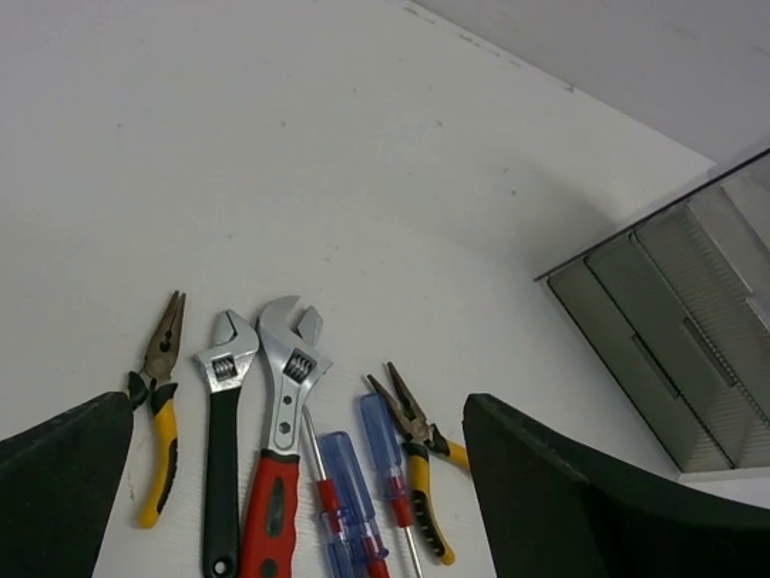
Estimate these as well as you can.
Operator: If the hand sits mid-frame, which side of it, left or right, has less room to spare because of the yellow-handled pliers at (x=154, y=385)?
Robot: left
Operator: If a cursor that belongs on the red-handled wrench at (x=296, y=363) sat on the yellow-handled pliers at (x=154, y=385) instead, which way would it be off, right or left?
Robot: left
